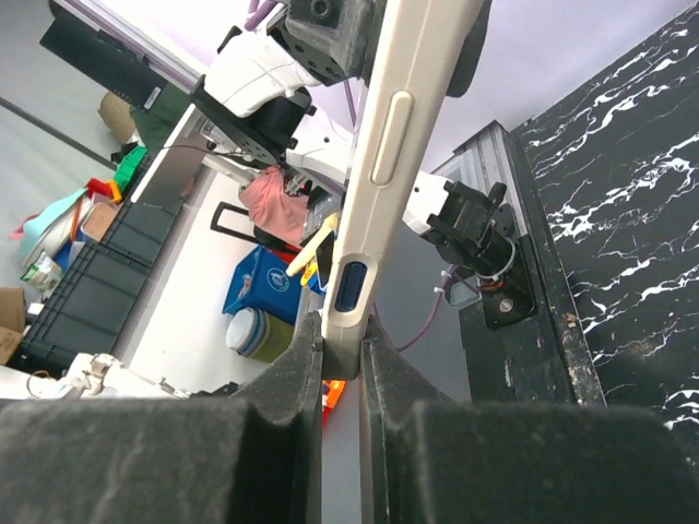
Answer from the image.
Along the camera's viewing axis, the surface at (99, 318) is 206 cm out.
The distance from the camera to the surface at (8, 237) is 222 cm.
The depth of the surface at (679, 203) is 44 cm.
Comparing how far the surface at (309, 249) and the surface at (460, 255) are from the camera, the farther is the surface at (309, 249).
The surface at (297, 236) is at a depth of 154 cm.
